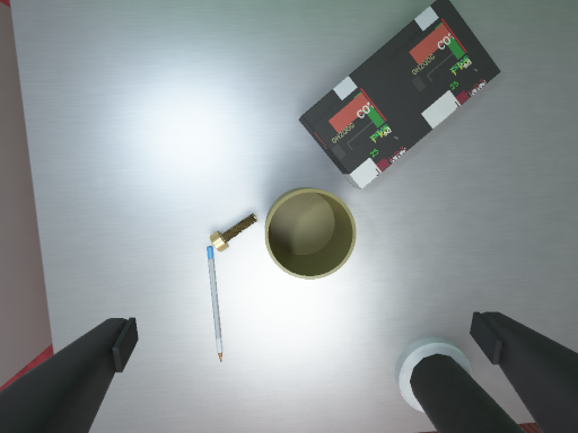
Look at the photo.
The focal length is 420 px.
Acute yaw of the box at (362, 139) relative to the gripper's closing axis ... 40°
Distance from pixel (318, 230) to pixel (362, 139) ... 11.5 cm
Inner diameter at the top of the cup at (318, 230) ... 8.1 cm
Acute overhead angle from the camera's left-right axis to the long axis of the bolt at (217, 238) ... 34°
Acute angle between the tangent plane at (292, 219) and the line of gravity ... 90°
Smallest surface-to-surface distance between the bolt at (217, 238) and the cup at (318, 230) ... 1.0 cm
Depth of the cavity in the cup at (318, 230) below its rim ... 8.1 cm
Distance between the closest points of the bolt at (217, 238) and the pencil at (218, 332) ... 0.5 cm
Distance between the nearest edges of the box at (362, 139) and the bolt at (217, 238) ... 10.7 cm
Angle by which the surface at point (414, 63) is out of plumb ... 90°
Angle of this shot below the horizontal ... 82°
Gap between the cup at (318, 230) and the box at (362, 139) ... 2.9 cm
